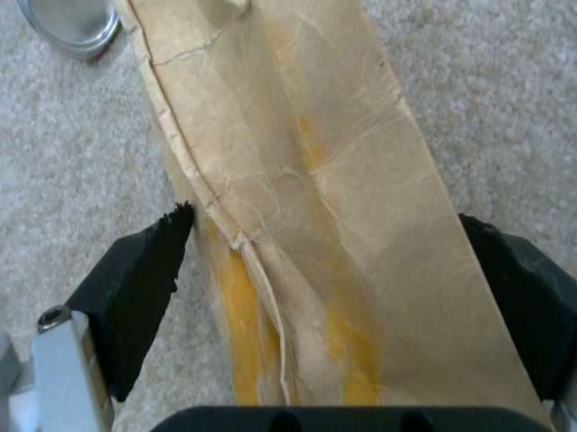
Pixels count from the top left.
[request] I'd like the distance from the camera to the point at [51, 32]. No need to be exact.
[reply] The camera is 7in from the point at [51, 32].
